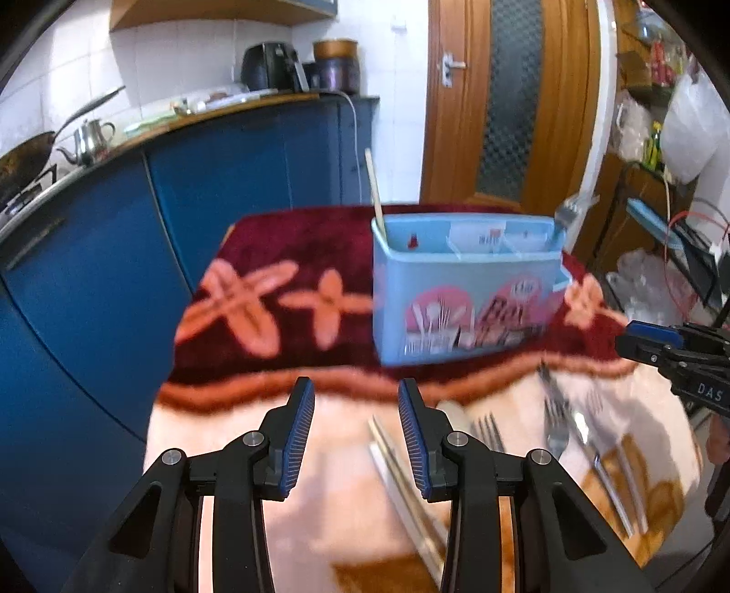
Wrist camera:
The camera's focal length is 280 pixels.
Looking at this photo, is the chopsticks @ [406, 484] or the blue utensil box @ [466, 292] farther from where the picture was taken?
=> the blue utensil box
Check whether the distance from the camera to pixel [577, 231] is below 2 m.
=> yes
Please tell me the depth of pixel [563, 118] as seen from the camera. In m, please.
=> approximately 0.819 m
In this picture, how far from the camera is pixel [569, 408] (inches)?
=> approximately 7.4 in
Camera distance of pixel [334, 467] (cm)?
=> approximately 17.0 cm
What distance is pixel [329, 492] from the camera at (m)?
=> approximately 0.157 m
